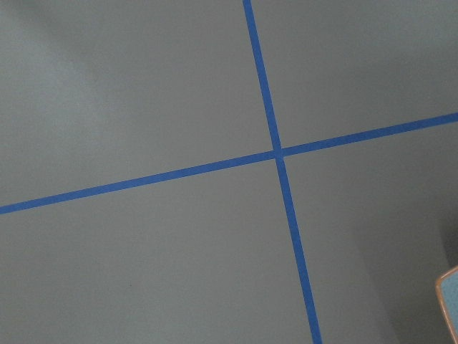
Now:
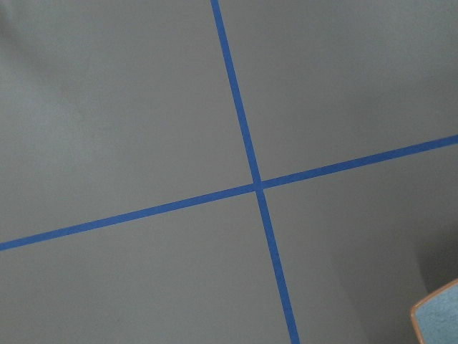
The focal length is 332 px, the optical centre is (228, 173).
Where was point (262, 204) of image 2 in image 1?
[281, 172]
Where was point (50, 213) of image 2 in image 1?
[61, 175]
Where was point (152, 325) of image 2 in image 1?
[165, 292]
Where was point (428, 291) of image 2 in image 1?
[450, 266]
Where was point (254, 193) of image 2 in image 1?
[274, 160]
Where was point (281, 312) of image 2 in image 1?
[298, 282]
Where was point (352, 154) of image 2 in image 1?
[378, 123]
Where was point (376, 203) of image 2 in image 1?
[401, 174]
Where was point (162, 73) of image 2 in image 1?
[181, 33]
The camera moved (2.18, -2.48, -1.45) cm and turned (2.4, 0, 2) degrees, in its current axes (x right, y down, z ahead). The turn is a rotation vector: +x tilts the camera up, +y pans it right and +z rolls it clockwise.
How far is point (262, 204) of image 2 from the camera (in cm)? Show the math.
Match in image 1: (281, 172)
Lens distortion: small
With the camera's turn undone = (281, 172) rotated by (-2.4, 0, -2) degrees = (281, 184)
Shift in y = 184 − 204 = -20 px
Pixels from centre = 184 − 173 = 11 px
Depth = (focal length × move down − pixels from centre × move ahead) / shift = (332 × (-2.48) − 11 × (-1.45)) / (-20) = (-823.36 − (-15.95)) / (-20) = -807.41 / (-20) = 40.4 cm
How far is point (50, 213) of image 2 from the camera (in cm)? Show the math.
Match in image 1: (61, 175)
Lens distortion: small
With the camera's turn undone = (61, 175) rotated by (-2.4, 0, -2) degrees = (61, 195)
Shift in y = 195 − 213 = -18 px
Pixels from centre = 195 − 173 = 22 px
Depth = (focal length × move down − pixels from centre × move ahead) / shift = (332 × (-2.48) − 22 × (-1.45)) / (-18) = (-823.36 − (-31.9)) / (-18) = -791.46 / (-18) = 44.0 cm
